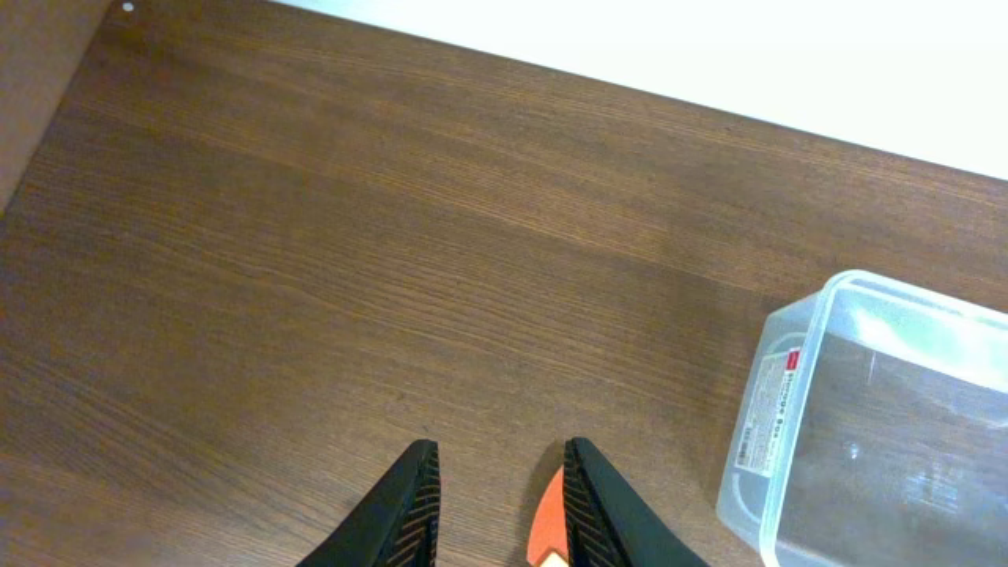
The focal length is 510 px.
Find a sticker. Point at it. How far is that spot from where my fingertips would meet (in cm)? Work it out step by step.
Where the fingertips would meet: at (500, 465), depth ≈ 9.5 cm
Sticker: at (778, 367), depth ≈ 33.8 cm
Forward = object depth - fingertip depth = 33.8 - 9.5 = 24.3 cm
Right of the fingertips ≈ 18.2 cm
Down from the fingertips ≈ 2.2 cm
Total distance = √(forward² + right² + down²) = √(24.3² + 18.2² + 2.2²) = 30.4 cm
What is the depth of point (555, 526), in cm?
35.6
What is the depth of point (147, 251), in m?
0.418
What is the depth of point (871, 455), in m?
0.376
